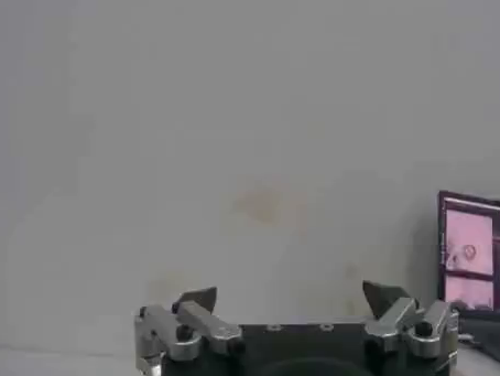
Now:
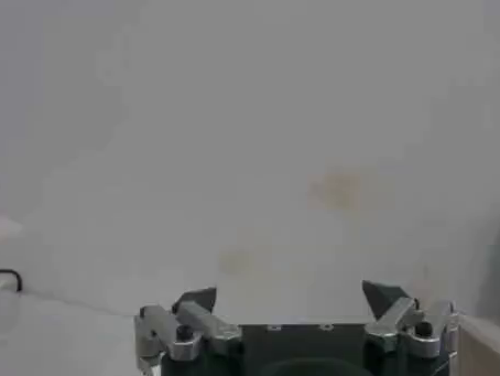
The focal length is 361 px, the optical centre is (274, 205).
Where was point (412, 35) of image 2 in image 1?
[315, 53]
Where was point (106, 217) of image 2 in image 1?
[26, 256]
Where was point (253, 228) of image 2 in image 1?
[179, 251]
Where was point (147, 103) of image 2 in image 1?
[58, 137]
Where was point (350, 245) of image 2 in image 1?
[276, 256]
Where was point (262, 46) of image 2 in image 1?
[171, 74]
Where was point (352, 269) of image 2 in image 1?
[281, 279]
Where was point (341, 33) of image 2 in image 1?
[247, 55]
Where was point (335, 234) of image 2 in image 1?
[260, 247]
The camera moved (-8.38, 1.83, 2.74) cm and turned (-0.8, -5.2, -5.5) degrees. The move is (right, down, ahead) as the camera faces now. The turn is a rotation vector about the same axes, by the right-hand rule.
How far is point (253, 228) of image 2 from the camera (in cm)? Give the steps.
Same point in image 1: (179, 251)
Lens distortion: small
Without the rotation = (179, 251) rotated by (0.8, 5.2, 5.5) degrees = (210, 237)
Shift in x = 210 − 253 = -43 px
Pixels from centre = 210 − 274 = -64 px
Depth = (focal length × move right − pixels from centre × move ahead) ÷ shift = (361 × (-8.38) − (-64) × 2.74) ÷ (-43) = (-3025.18 − (-175.36)) ÷ (-43) = -2849.82 ÷ (-43) = 66.3 cm
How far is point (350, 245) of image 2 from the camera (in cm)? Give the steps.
Same point in image 1: (276, 256)
Lens distortion: small
Without the rotation = (276, 256) rotated by (0.8, 5.2, 5.5) degrees = (304, 253)
Shift in x = 304 − 350 = -46 px
Pixels from centre = 304 − 274 = 30 px
Depth = (focal length × move right − pixels from centre × move ahead) ÷ shift = (361 × (-8.38) − 30 × 2.74) ÷ (-46) = (-3025.18 − 82.2) ÷ (-46) = -3107.38 ÷ (-46) = 67.6 cm
